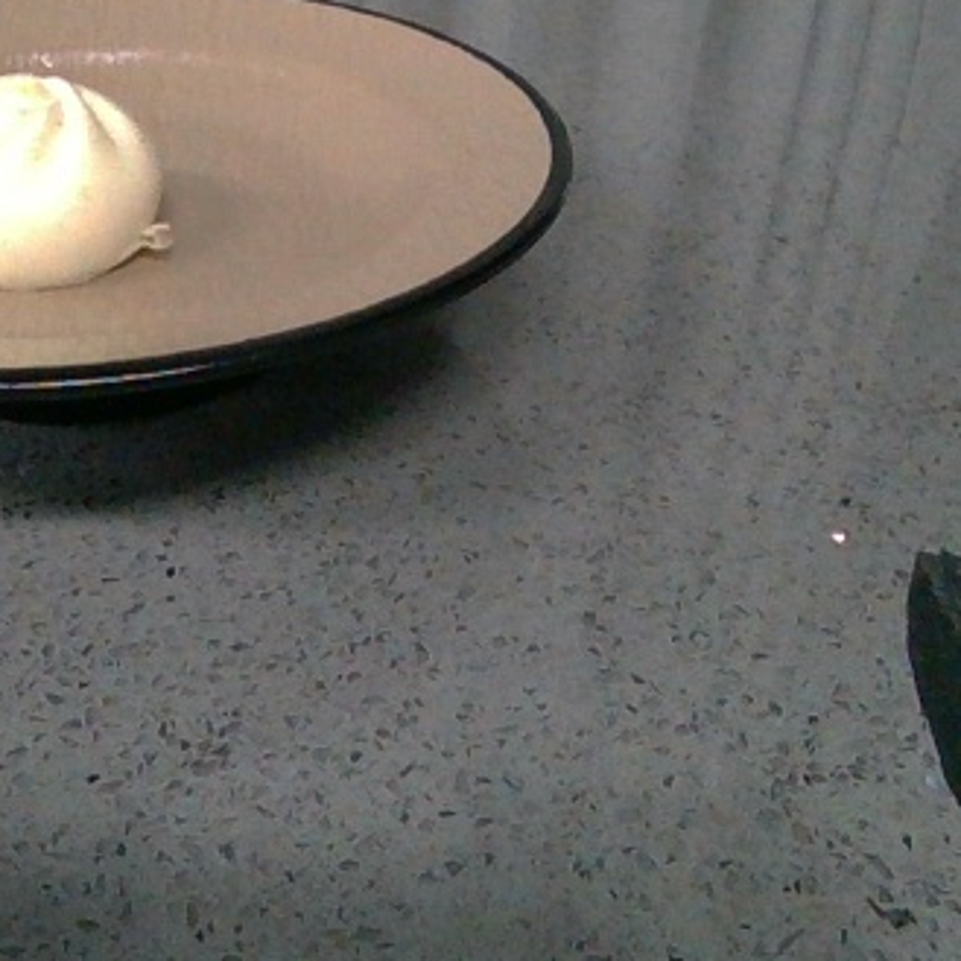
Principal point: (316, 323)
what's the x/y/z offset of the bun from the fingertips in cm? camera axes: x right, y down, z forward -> (-6.6, -5.0, 13.4)
